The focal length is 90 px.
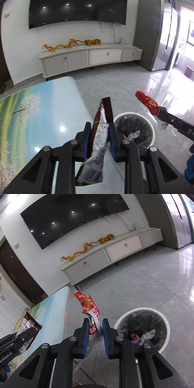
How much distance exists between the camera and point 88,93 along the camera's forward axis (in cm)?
101.8

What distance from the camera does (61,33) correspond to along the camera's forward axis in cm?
99.4

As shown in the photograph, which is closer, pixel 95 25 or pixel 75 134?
pixel 75 134

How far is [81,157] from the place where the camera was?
2.47 inches

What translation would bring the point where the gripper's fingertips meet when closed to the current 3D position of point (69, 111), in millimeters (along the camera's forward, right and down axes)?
(110, -80, -2)

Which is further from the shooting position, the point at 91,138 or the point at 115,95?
the point at 115,95

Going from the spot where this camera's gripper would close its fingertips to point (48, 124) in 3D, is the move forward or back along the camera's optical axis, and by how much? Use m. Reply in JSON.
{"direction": "forward", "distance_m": 0.075}

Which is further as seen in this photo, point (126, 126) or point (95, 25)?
point (95, 25)

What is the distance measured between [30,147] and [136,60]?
85.88 inches

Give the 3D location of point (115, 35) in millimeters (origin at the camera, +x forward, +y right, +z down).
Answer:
(1416, 341, -1159)

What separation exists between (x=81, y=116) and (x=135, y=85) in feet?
3.769

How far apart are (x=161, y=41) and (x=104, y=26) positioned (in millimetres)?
1086

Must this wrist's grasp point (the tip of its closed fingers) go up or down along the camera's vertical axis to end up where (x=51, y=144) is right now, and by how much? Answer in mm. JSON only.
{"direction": "down", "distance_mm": 64}

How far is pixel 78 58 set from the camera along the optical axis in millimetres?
1115

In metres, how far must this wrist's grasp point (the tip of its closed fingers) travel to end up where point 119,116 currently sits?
0.366

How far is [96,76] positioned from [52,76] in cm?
60.9

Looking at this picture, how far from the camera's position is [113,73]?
55.13 inches

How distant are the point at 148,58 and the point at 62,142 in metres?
1.967

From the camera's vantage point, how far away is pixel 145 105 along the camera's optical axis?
185 mm

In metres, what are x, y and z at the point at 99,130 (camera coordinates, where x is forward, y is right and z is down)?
(0.090, 0.003, 0.035)

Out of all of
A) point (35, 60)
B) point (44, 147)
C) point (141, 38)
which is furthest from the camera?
point (141, 38)

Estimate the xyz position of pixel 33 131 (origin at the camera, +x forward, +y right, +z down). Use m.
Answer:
(0.182, -0.165, 0.087)

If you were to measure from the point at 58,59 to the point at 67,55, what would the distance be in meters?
0.127

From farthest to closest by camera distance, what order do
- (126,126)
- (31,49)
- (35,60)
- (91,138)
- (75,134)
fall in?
1. (35,60)
2. (31,49)
3. (126,126)
4. (75,134)
5. (91,138)

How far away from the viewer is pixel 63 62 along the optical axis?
3.395ft

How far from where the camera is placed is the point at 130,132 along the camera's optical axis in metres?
0.499

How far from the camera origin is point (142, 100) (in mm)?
187
